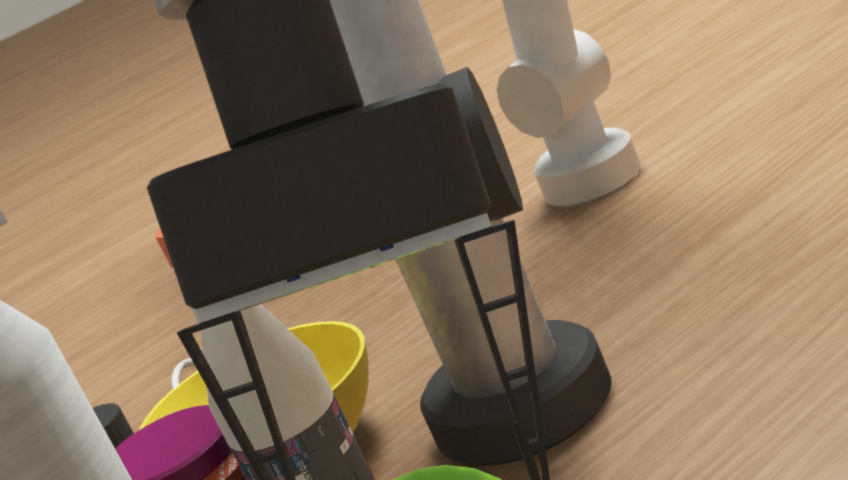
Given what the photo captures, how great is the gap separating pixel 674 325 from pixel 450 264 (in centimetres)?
18.2

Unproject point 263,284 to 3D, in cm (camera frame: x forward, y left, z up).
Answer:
(46.9, 5.5, -1.5)

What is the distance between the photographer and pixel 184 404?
0.96 meters

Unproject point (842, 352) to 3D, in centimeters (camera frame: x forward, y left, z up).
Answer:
(77.6, -23.7, -6.4)

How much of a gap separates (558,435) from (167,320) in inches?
24.01

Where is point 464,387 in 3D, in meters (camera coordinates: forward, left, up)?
(0.829, -0.024, -0.089)

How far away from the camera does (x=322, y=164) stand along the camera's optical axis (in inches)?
18.40

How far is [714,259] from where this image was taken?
37.56 inches

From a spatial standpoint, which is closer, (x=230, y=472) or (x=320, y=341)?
(x=230, y=472)

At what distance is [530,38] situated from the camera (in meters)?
1.11

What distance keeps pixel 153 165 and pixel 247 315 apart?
1.37 metres

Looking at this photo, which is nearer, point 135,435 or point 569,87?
point 135,435

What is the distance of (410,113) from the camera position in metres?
0.47

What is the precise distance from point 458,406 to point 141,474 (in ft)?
0.66

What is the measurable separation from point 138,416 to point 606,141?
1.483 feet

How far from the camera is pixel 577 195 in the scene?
114.6 centimetres

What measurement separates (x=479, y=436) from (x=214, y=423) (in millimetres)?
161

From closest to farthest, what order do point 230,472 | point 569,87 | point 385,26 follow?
point 230,472, point 385,26, point 569,87

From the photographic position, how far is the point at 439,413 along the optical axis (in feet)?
2.71

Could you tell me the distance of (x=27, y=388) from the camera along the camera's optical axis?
555 mm

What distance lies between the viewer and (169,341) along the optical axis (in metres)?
1.26

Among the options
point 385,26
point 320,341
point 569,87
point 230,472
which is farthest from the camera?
point 569,87
